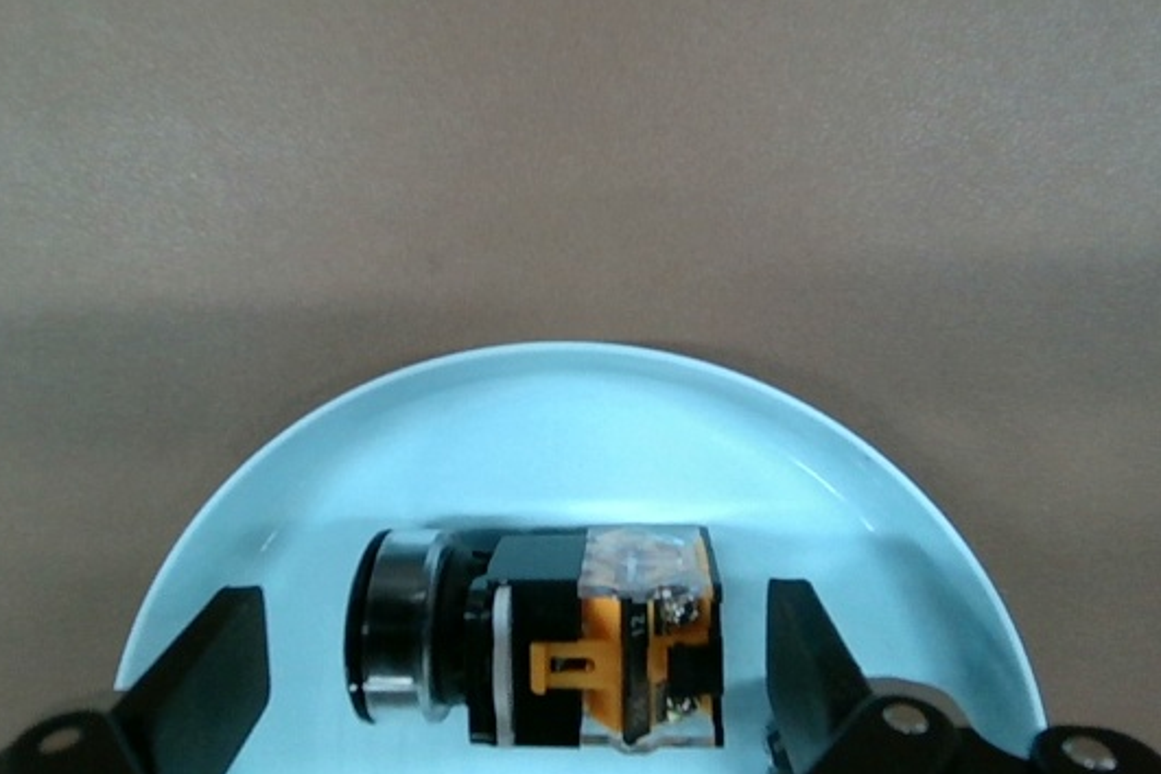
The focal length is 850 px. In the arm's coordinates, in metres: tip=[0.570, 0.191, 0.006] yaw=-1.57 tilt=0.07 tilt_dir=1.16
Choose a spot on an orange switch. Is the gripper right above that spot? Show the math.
Orange switch: at (545, 667)
Where the gripper would land: (522, 601)
Error right in the image: about 0.007 m
Error up in the image: about -0.003 m
Image right, in the arm's axes = (cos(yaw), sin(yaw)) = (cos(-1.57), sin(-1.57)) = (0.001, -1.000)
Image up, in the arm's axes = (-sin(yaw), cos(yaw)) = (1.000, 0.001)
Move = error right * image right + error up * image up = 0.007 * (0.001, -1.000) + (-0.003) * (1.000, 0.001) = (-0.003, -0.007) m
Target = tip + move = (0.570, 0.191) + (-0.003, -0.007) = (0.567, 0.184) m
Length of the move = sqrt((-0.003)^2 + (-0.007)^2) = 0.008 m
Lined up (within 0.02 m)? 0.008 < 0.02, so yes
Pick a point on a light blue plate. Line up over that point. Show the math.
Light blue plate: at (593, 423)
Where the gripper would land: (522, 601)
Error right in the image: about 0.014 m
Error up in the image: about 0.033 m
Image right, in the arm's axes = (cos(yaw), sin(yaw)) = (cos(-1.57), sin(-1.57)) = (0.001, -1.000)
Image up, in the arm's axes = (-sin(yaw), cos(yaw)) = (1.000, 0.001)
Move = error right * image right + error up * image up = 0.014 * (0.001, -1.000) + 0.033 * (1.000, 0.001) = (0.033, -0.014) m
Target = tip + move = (0.570, 0.191) + (0.033, -0.014) = (0.603, 0.177) m
Length of the move = sqrt(0.033^2 + (-0.014)^2) = 0.036 m
Lined up already (within 0.02 m)? 0.036 >= 0.02, so no
